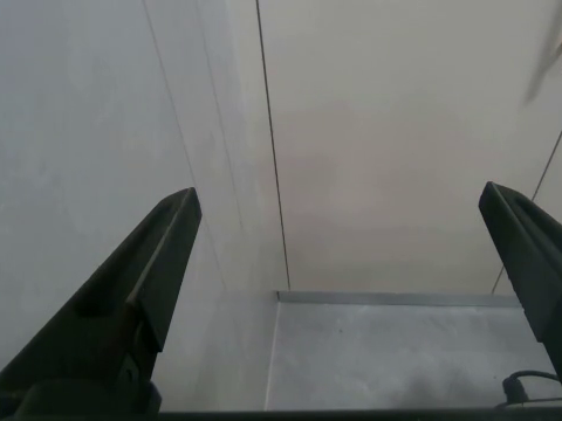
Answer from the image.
[request] does the spot at pixel (432, 18) sit further than 32 cm away from the lens
Write 1 for yes and 0 for no.
[reply] 1
[request] How far does the camera sit from the spot at pixel (348, 232)?
[reply] Approximately 62.3 cm.
[request] The spot at pixel (326, 18) — depth?
[reply] Somewhere near 41.4 cm.
[request] Would you say the spot at pixel (175, 115) is behind the spot at pixel (416, 157), depth-wise, from the camera's view? Write 1 for yes and 0 for no.
[reply] 0
[request] Along the viewing direction, how far away is the spot at pixel (301, 92)?
[reply] I'd say 47.2 cm.
[request] Distance of the spot at pixel (415, 74) from the lens?
[reply] The spot at pixel (415, 74) sits about 44.5 cm away.
